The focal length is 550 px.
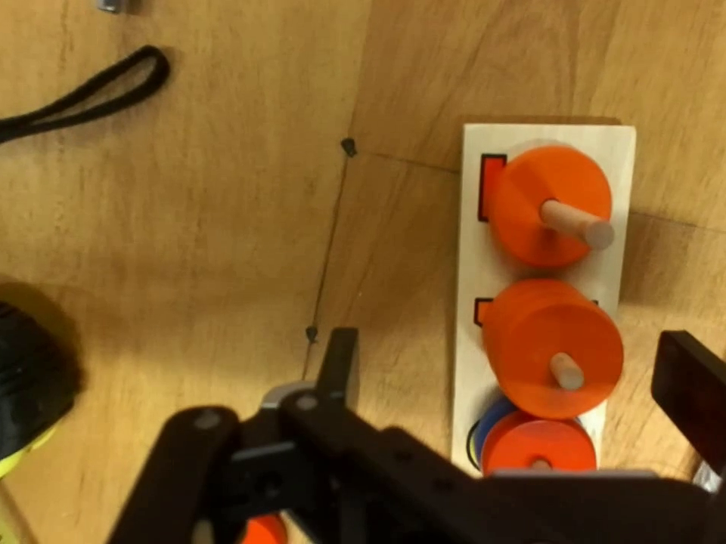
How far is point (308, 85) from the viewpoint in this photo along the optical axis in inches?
7.17

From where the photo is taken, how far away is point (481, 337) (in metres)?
0.19

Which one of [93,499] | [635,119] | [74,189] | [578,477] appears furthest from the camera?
[93,499]

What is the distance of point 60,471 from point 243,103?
0.16 metres

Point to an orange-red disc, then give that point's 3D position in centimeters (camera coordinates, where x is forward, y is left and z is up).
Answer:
(523,446), at (17.1, -5.0, -5.5)

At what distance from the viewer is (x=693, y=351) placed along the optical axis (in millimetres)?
135

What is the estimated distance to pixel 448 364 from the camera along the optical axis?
201 mm

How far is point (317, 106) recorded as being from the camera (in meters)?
0.18

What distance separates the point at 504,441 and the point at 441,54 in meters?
0.12

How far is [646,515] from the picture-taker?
83mm

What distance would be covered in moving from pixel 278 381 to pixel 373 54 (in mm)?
120

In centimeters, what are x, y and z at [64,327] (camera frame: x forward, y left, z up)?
(21.0, 10.8, -2.0)

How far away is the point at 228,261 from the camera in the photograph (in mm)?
199

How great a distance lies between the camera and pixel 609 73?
0.566 ft

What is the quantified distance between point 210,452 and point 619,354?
11.4 cm

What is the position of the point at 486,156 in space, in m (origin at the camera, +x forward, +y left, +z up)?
(0.176, -0.040, 0.037)

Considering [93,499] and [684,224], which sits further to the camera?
[93,499]

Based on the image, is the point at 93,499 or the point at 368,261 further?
the point at 93,499
